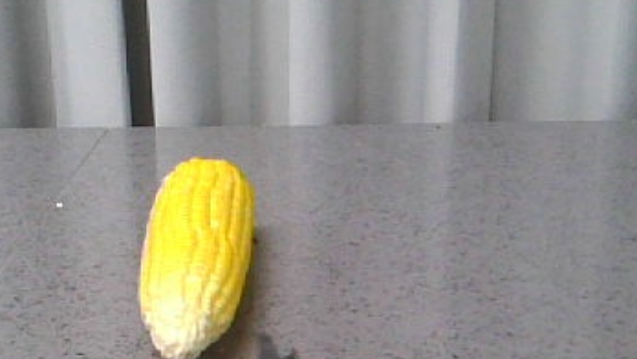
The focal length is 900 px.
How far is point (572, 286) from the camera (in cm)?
42.8
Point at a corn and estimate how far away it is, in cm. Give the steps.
Pixel: (196, 255)
Edge pixels: (143, 255), (247, 265)
Span in pixels = √((247 - 143)² + (265 - 255)²) = 104 px
True span ≈ 4.5 cm
Distance from the camera = focal length × true span / span in pixels = 900 × 4.5 / 104 = 38.9 cm
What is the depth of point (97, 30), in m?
0.737
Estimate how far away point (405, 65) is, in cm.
74.0
